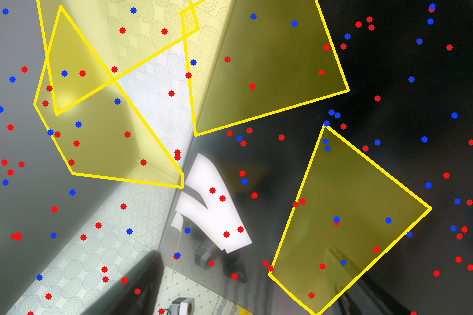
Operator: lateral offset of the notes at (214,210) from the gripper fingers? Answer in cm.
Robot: left: 2.6 cm
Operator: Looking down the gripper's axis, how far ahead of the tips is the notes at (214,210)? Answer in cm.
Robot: 6.9 cm
